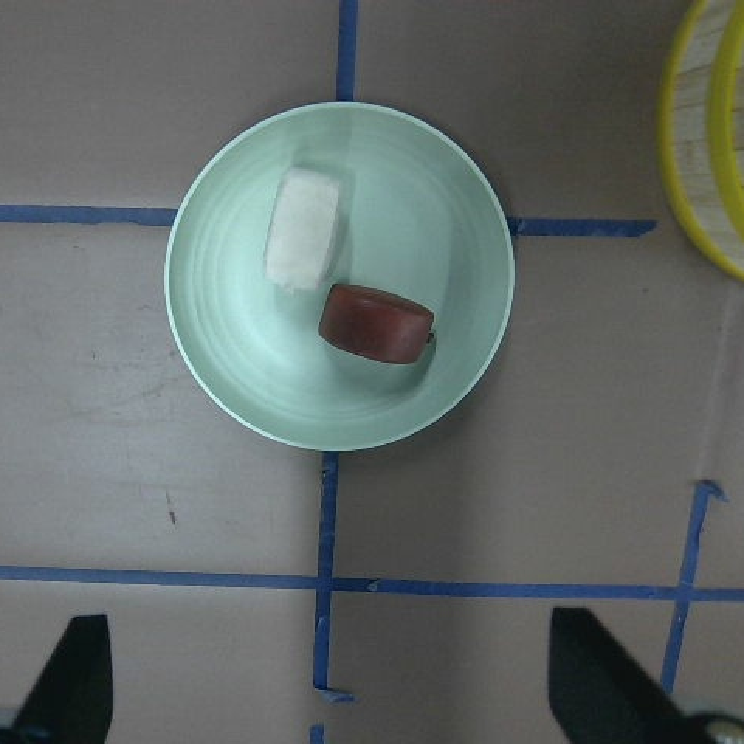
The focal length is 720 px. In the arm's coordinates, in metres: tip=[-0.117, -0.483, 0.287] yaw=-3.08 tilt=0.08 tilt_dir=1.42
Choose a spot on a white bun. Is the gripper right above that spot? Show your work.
White bun: at (309, 228)
Spot straight below the gripper: (299, 378)
Offset right in the image ≈ 0.006 m
Offset up in the image ≈ 0.091 m
Image right, in the arm's axes = (cos(yaw), sin(yaw)) = (cos(-3.08), sin(-3.08)) = (-0.998, -0.062)
Image up, in the arm's axes = (-sin(yaw), cos(yaw)) = (0.062, -0.998)
Move = offset right × image right + offset up × image up = 0.006 × (-0.998, -0.062) + 0.091 × (0.062, -0.998) = (0.000, -0.091) m
New position = tip + move = (-0.117, -0.483) + (0.000, -0.091) = (-0.117, -0.574) m
Distance to move = √(0.000² + (-0.091)²) = 0.091 m
Lined up (within 0.02 m)? 0.091 ≥ 0.02, so no
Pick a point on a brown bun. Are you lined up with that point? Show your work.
Brown bun: at (375, 323)
Spot straight below the gripper: (299, 378)
Offset right in the image ≈ 0.042 m
Offset up in the image ≈ 0.037 m
Image right, in the arm's axes = (cos(yaw), sin(yaw)) = (cos(-3.08), sin(-3.08)) = (-0.998, -0.062)
Image up, in the arm's axes = (-sin(yaw), cos(yaw)) = (0.062, -0.998)
Move = offset right × image right + offset up × image up = 0.042 × (-0.998, -0.062) + 0.037 × (0.062, -0.998) = (-0.040, -0.040) m
New position = tip + move = (-0.117, -0.483) + (-0.040, -0.040) = (-0.157, -0.523) m
Distance to move = √((-0.040)² + (-0.040)²) = 0.057 m
Lined up (within 0.02 m)? 0.057 ≥ 0.02, so no
